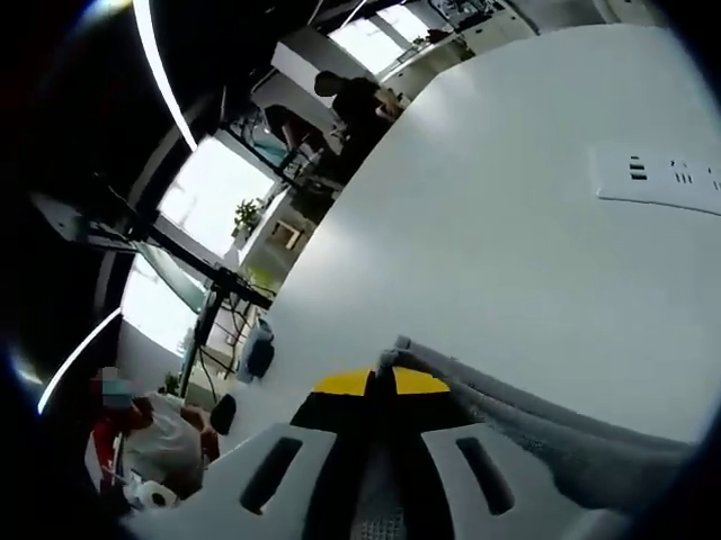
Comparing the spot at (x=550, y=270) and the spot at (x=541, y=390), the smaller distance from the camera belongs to the spot at (x=541, y=390).
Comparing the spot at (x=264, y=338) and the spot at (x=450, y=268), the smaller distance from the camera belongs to the spot at (x=450, y=268).
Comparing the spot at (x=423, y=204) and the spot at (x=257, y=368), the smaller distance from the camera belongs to the spot at (x=423, y=204).
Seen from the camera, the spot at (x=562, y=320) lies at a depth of 88mm.
